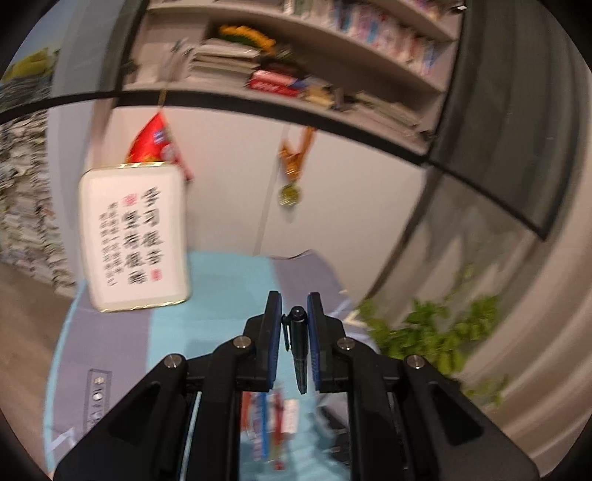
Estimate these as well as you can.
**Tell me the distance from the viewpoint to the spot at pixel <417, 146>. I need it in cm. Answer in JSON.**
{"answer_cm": 66.5}

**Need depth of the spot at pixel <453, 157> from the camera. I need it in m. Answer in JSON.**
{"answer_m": 0.633}

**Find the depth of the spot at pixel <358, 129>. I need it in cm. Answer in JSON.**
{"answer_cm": 59.9}

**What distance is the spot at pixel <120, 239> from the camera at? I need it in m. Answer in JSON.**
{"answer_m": 0.281}

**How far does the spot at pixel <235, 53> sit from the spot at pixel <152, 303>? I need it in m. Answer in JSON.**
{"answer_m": 0.629}

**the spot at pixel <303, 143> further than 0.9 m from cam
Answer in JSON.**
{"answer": false}

